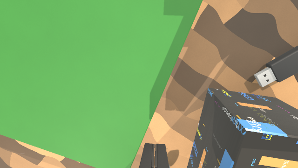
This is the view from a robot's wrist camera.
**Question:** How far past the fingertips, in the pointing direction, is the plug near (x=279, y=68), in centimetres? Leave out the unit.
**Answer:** 1.5

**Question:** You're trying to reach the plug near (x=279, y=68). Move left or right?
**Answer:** right

